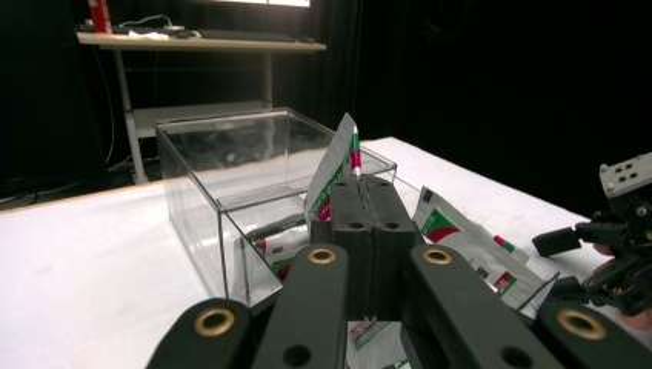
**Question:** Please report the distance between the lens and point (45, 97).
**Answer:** approximately 1.25 meters

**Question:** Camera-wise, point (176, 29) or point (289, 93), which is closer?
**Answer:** point (176, 29)

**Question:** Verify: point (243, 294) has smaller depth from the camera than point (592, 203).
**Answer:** yes

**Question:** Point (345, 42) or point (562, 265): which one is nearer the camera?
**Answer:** point (562, 265)

